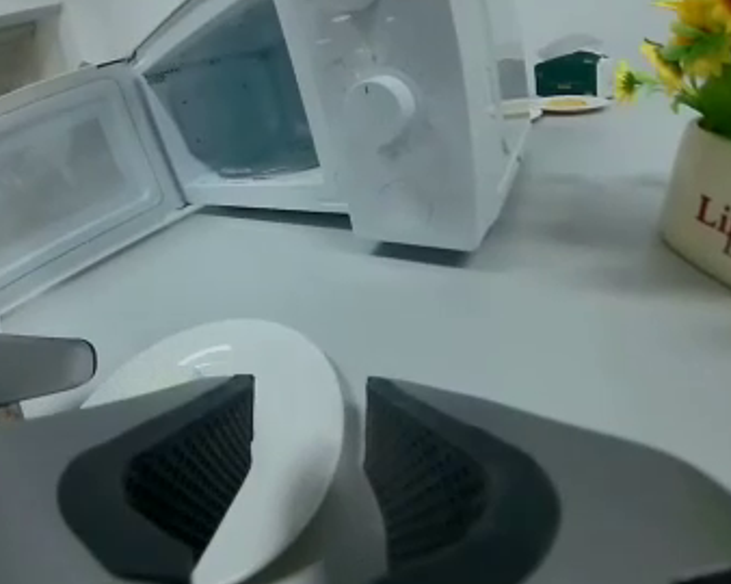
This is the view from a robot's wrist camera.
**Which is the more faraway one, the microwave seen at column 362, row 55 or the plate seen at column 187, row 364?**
plate

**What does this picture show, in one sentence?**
A gripper reaches over a white dish on a pale counter, with an open microwave behind it and a pot of yellow flowers to the right.

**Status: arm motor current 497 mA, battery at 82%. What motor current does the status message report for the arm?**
497 mA

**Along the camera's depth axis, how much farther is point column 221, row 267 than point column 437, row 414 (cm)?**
20.6

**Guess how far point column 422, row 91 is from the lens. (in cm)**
15.5

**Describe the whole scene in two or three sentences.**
A white appliance with a round dial stands on a pale countertop with its door swung open. In front of it, a white dish sits by the dark, ridged jaws of a gripper. A pot of yellow flowers is on the right, and a dish with something yellow on it is in the background.

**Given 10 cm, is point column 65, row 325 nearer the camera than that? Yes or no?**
No.

